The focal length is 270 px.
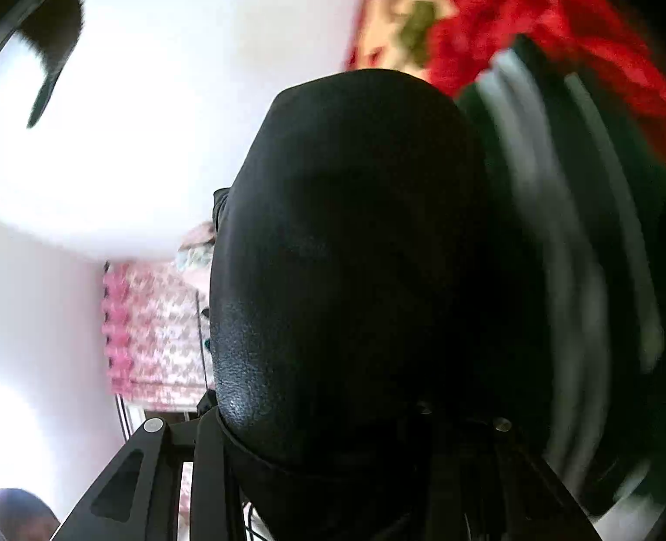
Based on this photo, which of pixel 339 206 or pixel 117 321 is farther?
pixel 117 321

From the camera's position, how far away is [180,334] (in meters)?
1.960

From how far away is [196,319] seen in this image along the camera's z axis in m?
2.015

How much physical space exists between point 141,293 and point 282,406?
248.2 centimetres

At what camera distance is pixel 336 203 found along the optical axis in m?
0.071

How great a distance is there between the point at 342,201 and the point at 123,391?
2.814m

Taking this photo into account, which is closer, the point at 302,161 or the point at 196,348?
the point at 302,161

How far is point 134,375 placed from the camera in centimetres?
179.6

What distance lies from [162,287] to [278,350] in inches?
94.21

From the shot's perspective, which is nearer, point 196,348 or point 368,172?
point 368,172

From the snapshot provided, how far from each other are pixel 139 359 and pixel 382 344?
101.77 inches

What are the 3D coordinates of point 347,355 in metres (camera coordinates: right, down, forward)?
(0.004, 0.023, 0.070)

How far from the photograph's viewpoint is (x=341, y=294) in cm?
7.0

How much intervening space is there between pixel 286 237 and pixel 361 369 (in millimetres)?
42

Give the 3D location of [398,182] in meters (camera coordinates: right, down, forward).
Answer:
(0.019, -0.025, 0.072)

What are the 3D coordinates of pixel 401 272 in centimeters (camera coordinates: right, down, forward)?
(1.9, 0.1, 7.3)

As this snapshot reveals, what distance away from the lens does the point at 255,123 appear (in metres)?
0.729

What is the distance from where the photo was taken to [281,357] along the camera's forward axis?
0.227 feet

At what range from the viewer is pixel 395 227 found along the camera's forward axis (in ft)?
0.237

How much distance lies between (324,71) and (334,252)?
715 mm

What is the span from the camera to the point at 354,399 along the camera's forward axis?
70mm
